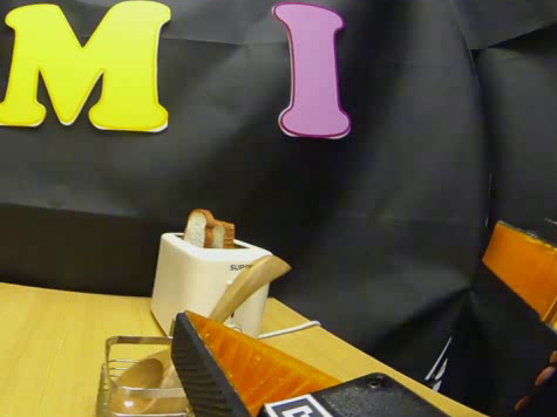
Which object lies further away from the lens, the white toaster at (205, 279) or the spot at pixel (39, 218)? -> The spot at pixel (39, 218) is the more distant one.
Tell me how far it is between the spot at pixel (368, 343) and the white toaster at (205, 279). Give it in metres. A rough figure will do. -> About 0.42 m apart.
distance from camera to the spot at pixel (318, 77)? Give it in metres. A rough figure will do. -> Maybe 0.65 m.
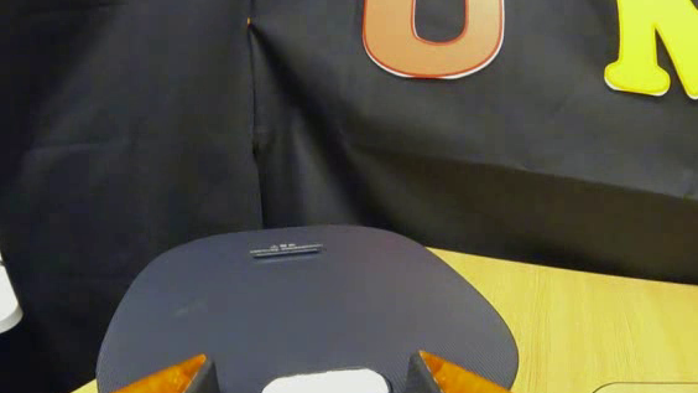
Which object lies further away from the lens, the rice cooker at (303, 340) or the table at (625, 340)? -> The table is the more distant one.
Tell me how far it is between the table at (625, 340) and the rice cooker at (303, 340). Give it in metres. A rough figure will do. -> About 0.45 m apart.
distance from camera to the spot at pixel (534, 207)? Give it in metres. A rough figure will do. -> Maybe 0.58 m.
